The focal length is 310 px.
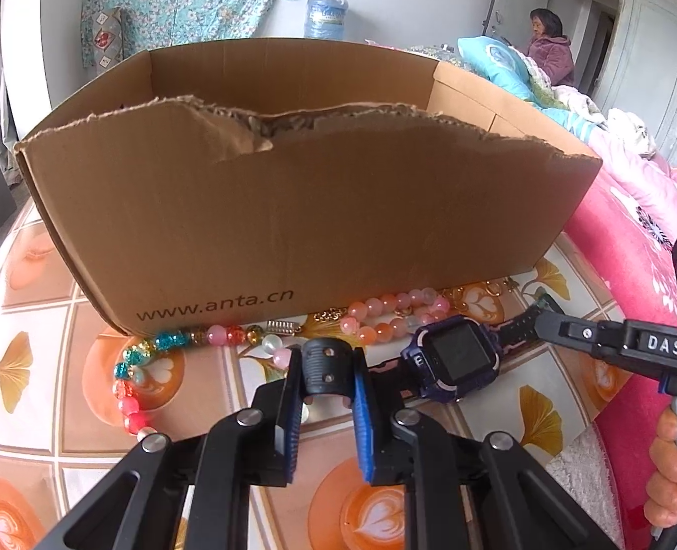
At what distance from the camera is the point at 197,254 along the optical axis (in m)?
0.10

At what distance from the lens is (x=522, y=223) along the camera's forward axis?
15.7cm

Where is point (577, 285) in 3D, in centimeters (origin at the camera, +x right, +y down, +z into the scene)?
(22.3, 0.7, 22.3)

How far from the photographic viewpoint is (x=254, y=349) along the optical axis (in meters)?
0.14

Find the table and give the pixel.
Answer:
(37,299)

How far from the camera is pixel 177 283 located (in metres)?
0.11

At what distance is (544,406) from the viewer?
0.470 feet

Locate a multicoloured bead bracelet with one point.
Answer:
[130,405]

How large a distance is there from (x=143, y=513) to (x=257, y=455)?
0.04 meters

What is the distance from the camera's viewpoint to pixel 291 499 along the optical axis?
0.10 meters

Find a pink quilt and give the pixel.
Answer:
[633, 249]

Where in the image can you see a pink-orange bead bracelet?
(382,319)

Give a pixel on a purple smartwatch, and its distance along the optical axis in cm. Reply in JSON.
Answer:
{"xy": [457, 357], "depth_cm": 13.5}

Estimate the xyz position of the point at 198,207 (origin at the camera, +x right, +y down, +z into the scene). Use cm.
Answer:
(-4.5, -2.2, 9.0)

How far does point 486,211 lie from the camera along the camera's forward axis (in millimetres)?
138

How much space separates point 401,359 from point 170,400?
0.368 ft

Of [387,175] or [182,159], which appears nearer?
[182,159]

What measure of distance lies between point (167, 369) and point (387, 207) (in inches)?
4.92

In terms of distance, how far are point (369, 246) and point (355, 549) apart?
13.2 cm

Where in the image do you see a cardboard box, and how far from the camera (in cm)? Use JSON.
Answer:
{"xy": [302, 209], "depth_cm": 10.5}

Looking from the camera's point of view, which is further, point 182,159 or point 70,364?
point 70,364

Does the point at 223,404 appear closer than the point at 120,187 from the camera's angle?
No

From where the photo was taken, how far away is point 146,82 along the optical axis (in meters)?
0.19
